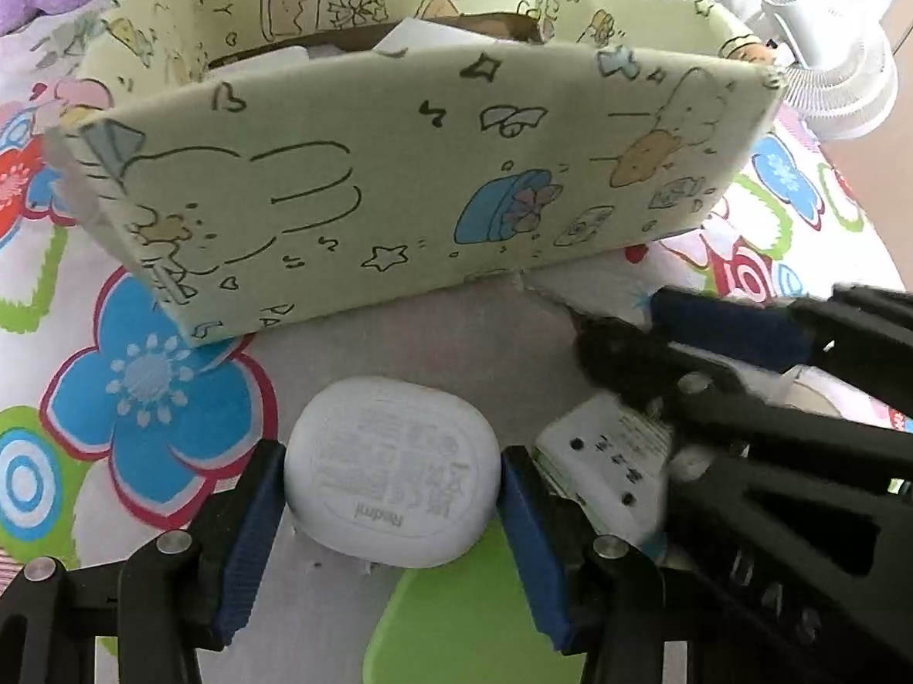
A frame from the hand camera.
Which thirds line would the white power strip have to cross the centre of the frame to reach: left or right?
=> left
Assuming x increases rightward, does the white power strip have a smaller x-coordinate than the image's centre pixel?
=> no
